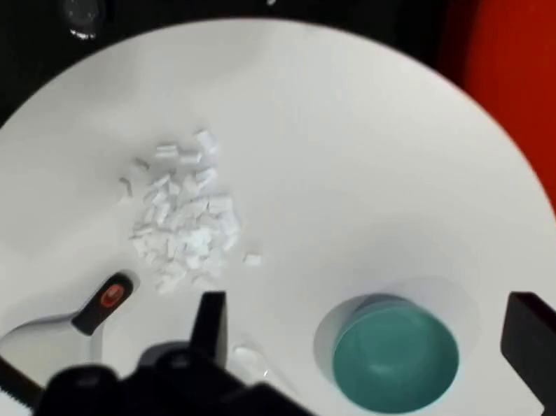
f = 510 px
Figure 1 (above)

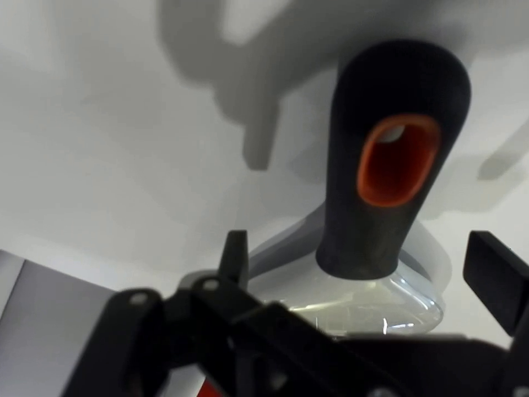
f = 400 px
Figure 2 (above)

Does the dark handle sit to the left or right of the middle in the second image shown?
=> Right.
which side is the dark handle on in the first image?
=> Left.
